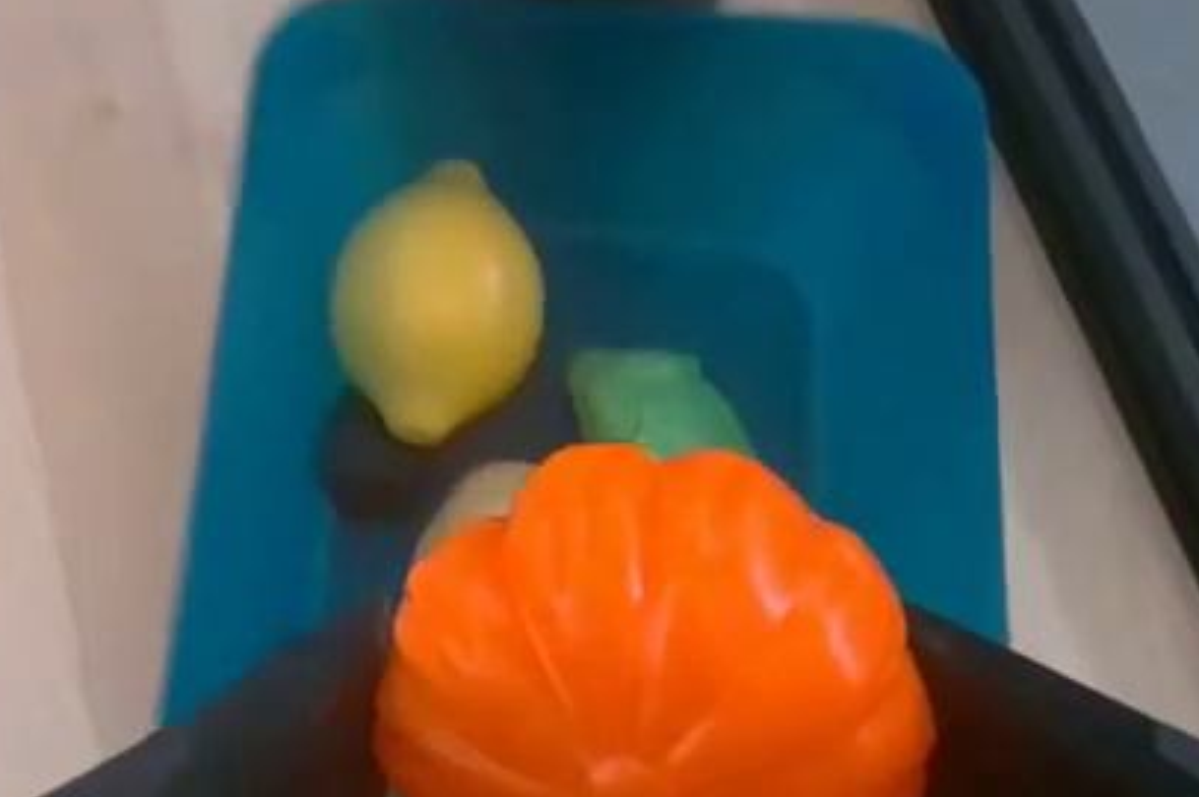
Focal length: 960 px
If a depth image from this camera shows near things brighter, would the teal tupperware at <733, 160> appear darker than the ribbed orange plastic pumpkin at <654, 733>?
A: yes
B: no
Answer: A
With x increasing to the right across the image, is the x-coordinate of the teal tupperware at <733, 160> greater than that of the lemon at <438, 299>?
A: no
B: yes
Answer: B
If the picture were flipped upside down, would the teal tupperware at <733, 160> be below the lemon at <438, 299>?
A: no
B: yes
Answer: B
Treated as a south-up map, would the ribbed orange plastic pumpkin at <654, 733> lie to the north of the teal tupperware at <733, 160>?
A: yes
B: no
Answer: A
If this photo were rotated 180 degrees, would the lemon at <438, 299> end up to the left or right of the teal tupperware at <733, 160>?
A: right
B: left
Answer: A
